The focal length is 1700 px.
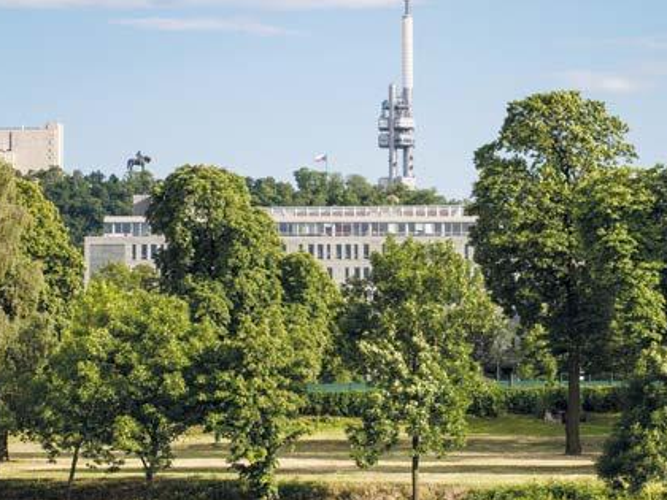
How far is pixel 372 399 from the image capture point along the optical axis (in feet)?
262

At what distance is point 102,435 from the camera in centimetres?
8067

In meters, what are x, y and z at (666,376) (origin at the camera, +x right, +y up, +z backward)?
(14.40, -5.51, -72.76)

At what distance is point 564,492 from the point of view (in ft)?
256

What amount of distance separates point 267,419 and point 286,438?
126cm

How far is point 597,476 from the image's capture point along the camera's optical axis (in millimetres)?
77789

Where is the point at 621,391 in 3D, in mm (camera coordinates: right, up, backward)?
(13072, -6419, -76345)

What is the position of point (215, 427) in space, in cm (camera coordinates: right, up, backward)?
(-548, -826, -7919)

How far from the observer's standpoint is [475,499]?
259 feet

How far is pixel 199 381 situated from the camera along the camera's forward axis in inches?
3151

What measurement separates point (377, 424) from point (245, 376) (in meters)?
6.58

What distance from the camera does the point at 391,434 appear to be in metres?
79.0

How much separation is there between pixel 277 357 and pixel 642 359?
17.4 m

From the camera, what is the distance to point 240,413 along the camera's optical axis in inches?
3090

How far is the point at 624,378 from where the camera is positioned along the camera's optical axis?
78.5 metres
